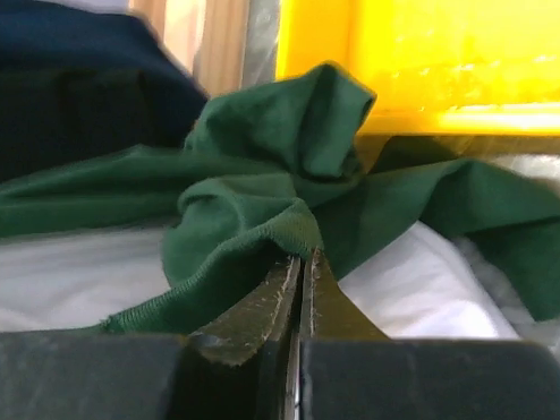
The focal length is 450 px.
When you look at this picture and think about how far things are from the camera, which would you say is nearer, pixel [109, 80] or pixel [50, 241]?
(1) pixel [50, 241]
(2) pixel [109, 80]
1
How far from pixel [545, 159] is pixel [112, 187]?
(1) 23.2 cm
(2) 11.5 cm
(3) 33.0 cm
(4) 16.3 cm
1
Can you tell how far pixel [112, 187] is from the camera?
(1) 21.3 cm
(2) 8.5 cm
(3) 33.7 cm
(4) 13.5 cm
1
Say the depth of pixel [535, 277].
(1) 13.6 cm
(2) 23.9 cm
2
